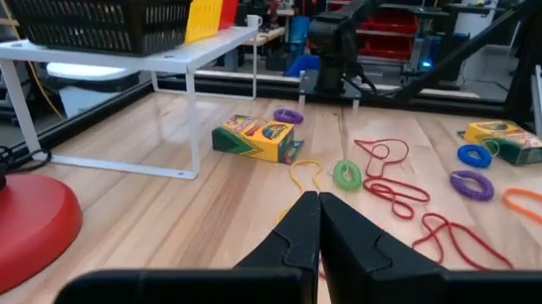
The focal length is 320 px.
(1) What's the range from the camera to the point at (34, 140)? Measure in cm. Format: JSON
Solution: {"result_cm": 41.0}
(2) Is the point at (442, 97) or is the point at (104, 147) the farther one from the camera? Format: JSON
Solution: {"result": "point at (442, 97)"}
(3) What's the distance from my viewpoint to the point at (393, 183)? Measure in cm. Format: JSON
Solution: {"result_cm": 38.4}
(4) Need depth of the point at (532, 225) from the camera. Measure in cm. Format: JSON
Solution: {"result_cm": 31.6}
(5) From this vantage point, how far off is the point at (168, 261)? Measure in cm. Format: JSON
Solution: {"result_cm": 27.1}
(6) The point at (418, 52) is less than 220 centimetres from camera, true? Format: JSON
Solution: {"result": false}
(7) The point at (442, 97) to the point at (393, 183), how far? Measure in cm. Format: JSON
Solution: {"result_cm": 36.3}
